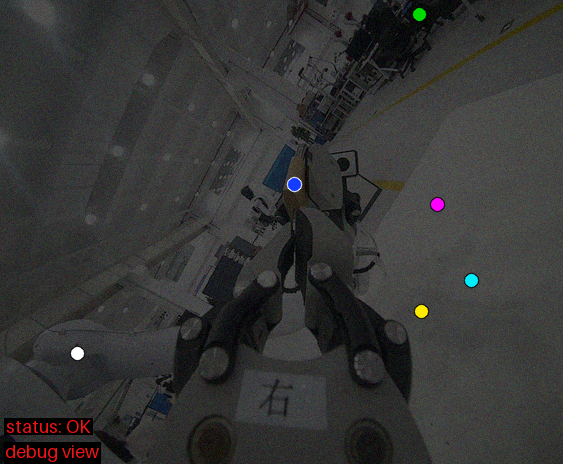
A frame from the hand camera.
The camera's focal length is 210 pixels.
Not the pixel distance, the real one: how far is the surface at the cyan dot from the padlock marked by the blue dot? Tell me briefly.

Somewhere around 28.0 centimeters.

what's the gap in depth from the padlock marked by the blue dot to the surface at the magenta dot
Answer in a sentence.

The surface at the magenta dot is 20.9 centimeters farther back.

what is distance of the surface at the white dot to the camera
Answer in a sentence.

The camera is 36.4 centimeters from the surface at the white dot.

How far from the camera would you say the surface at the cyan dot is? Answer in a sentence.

Its depth is about 26.8 centimeters.

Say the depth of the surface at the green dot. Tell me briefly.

Looks like 323.6 centimeters.

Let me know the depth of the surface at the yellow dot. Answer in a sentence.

I'd estimate 31.4 centimeters.

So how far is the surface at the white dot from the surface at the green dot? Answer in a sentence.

The distance is about 543.4 centimeters.

